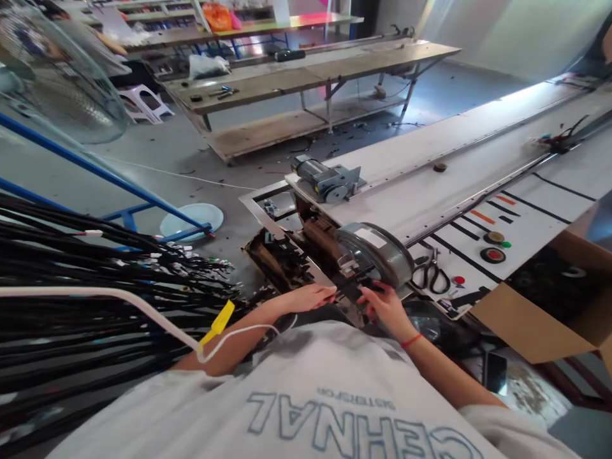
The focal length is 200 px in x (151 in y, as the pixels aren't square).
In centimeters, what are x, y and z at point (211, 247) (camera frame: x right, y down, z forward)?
(-74.2, 19.0, 173.1)

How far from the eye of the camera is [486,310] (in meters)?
0.604

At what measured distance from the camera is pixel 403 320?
0.351 metres

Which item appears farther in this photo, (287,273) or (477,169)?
(287,273)

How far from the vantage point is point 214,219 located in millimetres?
1770

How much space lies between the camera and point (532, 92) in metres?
0.994

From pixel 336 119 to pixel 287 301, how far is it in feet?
8.676

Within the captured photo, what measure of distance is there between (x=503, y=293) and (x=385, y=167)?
0.697m

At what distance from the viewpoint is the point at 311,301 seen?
38.4 cm

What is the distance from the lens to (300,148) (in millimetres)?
2259

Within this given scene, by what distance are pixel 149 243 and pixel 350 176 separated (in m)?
0.694

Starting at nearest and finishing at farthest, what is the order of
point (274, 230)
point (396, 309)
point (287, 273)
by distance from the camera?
point (396, 309), point (274, 230), point (287, 273)

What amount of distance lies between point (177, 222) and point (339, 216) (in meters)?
1.778

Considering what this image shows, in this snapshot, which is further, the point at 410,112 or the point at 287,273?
the point at 410,112

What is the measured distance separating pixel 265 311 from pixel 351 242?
24.3 cm

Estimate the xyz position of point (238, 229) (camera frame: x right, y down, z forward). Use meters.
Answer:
(-0.557, 0.001, 1.806)

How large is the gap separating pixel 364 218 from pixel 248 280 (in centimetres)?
123.1

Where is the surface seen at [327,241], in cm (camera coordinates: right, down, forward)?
(9.9, 6.8, 88.6)

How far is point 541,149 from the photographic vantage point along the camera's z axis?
762mm

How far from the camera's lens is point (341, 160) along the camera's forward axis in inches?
32.73

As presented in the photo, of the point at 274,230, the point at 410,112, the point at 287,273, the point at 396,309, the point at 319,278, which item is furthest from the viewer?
the point at 410,112

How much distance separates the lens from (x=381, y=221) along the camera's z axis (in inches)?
24.62

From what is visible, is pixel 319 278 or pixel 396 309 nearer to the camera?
pixel 396 309
